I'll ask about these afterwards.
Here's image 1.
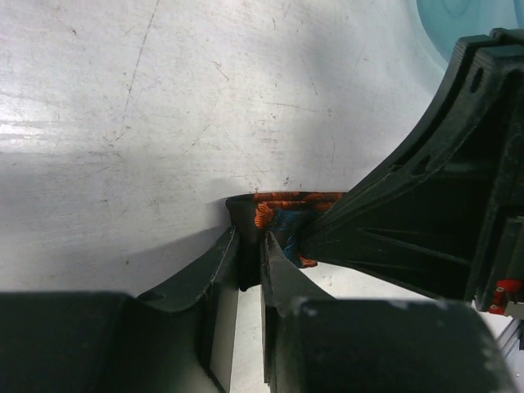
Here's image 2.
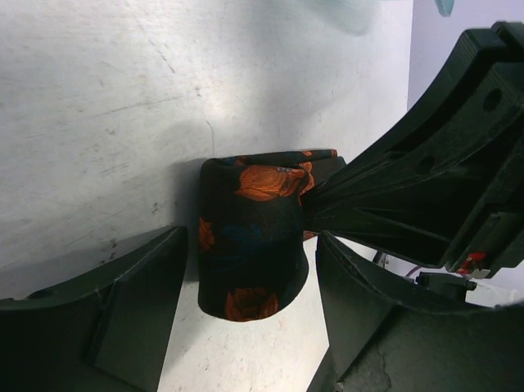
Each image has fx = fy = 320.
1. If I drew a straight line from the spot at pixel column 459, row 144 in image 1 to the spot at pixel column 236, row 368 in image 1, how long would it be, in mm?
About 148 mm.
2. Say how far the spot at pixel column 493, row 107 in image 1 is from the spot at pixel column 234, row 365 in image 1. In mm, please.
About 160 mm.
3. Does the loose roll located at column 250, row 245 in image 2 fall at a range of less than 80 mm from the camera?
No.
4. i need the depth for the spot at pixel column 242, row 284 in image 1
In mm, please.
About 150 mm.
